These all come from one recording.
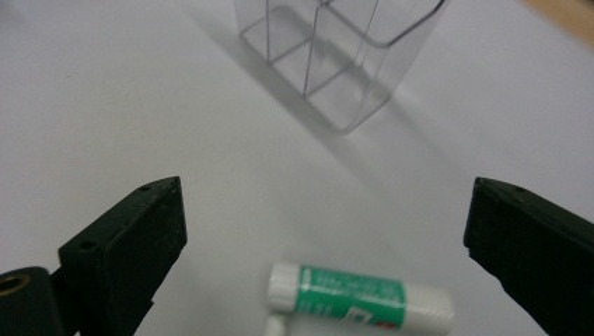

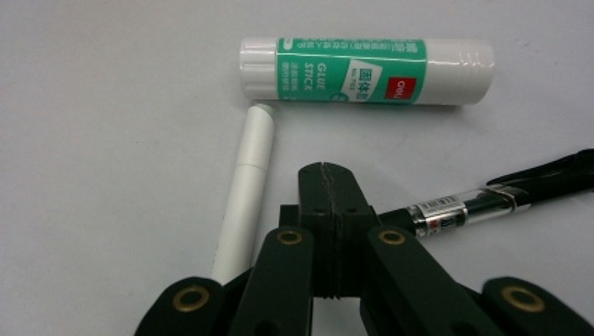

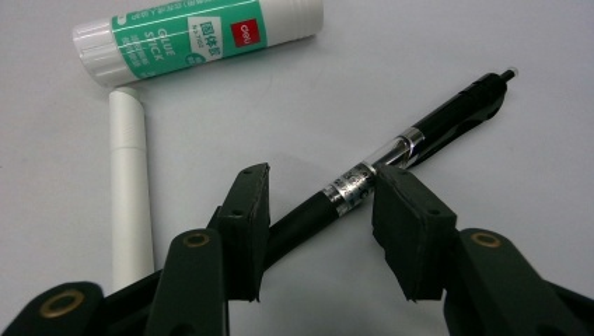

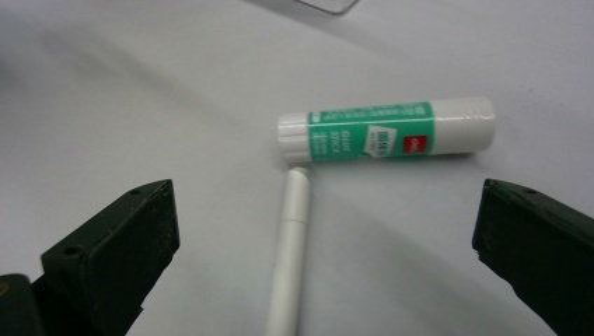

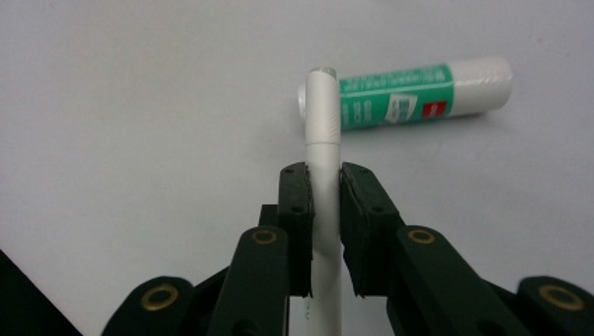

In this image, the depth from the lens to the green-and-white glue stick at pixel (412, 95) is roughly 5.5 inches.
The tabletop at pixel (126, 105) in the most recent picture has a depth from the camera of 7.4 inches.
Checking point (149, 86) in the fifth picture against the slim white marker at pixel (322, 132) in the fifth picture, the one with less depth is the slim white marker at pixel (322, 132) in the fifth picture.
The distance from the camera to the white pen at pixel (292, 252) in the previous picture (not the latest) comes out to 5.2 inches.
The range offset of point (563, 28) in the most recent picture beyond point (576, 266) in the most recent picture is 1.1 inches.
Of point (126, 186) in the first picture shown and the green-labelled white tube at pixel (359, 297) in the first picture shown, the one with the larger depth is point (126, 186) in the first picture shown.
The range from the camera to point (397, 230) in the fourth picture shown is 5.5 inches.
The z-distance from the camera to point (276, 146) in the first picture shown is 8.5 inches.
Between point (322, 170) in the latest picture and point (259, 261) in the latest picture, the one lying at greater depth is point (322, 170) in the latest picture.
